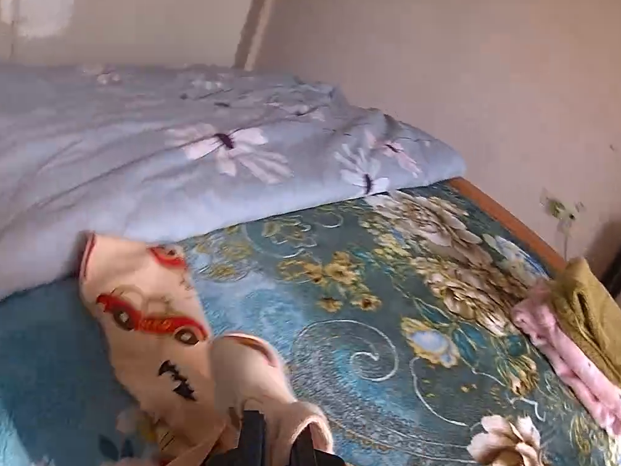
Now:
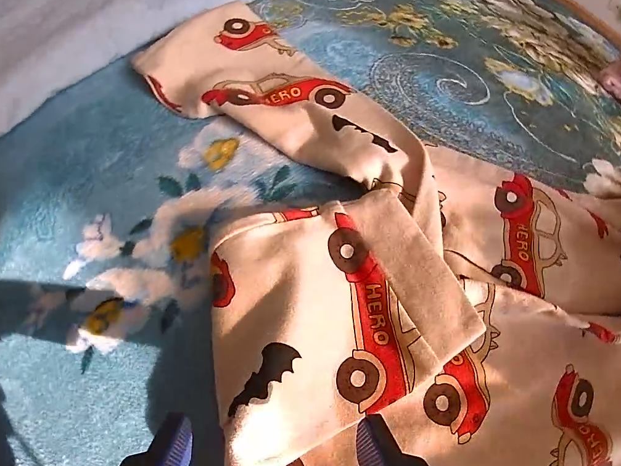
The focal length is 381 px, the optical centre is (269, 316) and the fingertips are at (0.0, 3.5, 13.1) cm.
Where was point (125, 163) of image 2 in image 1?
[71, 410]
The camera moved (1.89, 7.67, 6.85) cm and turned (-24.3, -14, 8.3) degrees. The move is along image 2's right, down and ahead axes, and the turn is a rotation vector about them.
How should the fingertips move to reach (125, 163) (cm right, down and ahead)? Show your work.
In image 1: (71, 410)
Lens distortion: too large to triangulate
Estimated depth ≈ 24.5 cm
Right of the camera ≈ -10.4 cm
Down from the camera ≈ -11.1 cm
Offset = (right, down, depth) - fingertips = (-10.4, -11.1, 24.5) - (0.0, 3.5, 13.1) = (-10.4, -14.6, 11.4) cm
Would closing now pinch that exact spot? no
